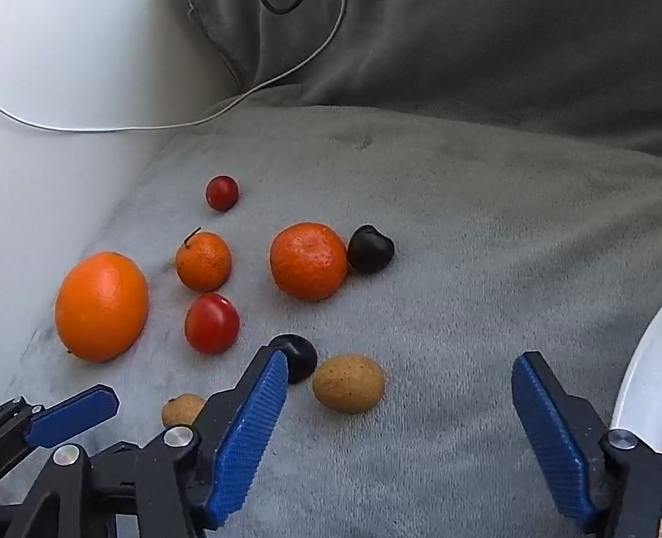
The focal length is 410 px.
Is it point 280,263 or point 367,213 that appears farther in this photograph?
point 367,213

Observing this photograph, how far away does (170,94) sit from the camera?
38.3cm

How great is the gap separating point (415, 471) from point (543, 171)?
0.175 metres

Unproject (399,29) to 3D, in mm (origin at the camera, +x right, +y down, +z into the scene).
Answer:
(44, -171, 255)

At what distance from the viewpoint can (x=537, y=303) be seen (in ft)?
0.561

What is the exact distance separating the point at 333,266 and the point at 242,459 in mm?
134

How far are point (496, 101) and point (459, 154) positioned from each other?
0.065 metres

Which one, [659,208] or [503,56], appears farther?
[503,56]

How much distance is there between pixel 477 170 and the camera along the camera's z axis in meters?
0.227

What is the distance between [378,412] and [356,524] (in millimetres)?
52

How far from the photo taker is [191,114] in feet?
1.345

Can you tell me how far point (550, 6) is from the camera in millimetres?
180

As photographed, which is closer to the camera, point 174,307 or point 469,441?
point 469,441

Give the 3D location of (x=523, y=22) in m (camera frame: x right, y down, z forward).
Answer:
(0.114, -0.153, 0.199)

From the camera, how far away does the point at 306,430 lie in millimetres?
180

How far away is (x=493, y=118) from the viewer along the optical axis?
267 millimetres

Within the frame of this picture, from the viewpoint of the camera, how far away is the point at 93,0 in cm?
27.4

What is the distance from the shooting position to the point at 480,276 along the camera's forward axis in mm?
188

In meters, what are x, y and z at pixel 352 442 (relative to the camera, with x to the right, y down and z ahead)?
(0.008, 0.076, 0.169)

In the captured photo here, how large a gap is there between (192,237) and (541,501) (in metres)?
0.233

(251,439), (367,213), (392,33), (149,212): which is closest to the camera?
(251,439)

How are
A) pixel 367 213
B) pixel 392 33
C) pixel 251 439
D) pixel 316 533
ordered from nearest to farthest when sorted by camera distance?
1. pixel 251 439
2. pixel 316 533
3. pixel 367 213
4. pixel 392 33

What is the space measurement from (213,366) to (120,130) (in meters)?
0.271
